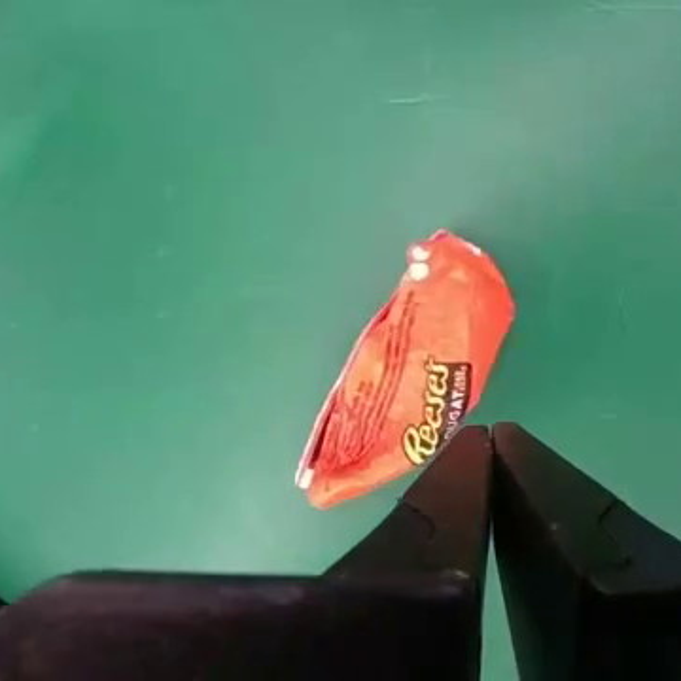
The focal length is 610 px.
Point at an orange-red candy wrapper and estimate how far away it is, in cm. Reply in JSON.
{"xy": [401, 398], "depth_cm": 15.3}
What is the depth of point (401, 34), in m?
0.168
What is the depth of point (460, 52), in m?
0.166
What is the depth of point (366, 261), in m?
0.179
